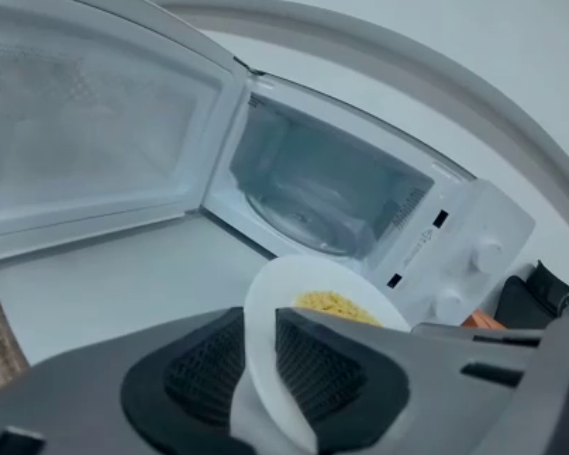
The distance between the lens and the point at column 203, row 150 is 27.8cm.
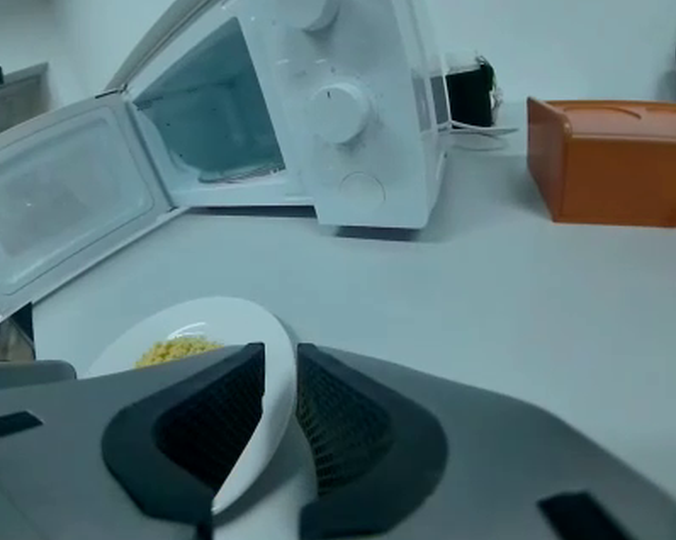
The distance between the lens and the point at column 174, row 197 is 38.7cm.
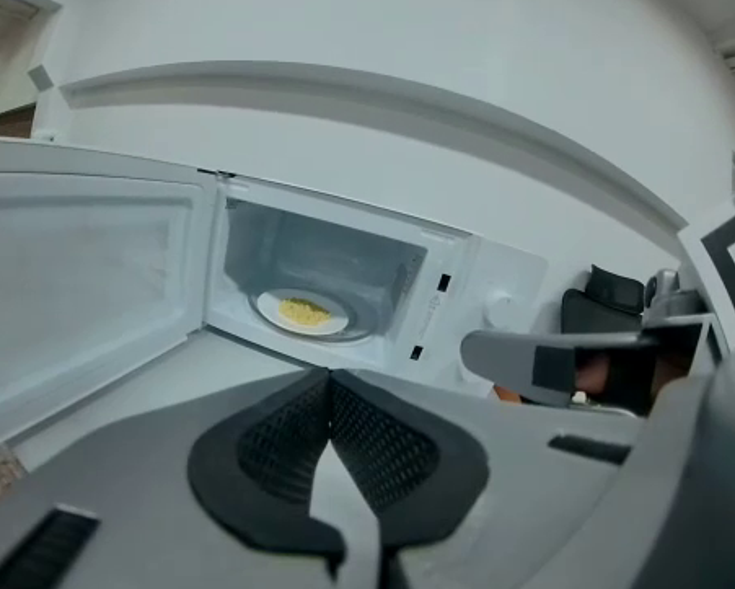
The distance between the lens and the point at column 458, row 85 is 69.0cm.
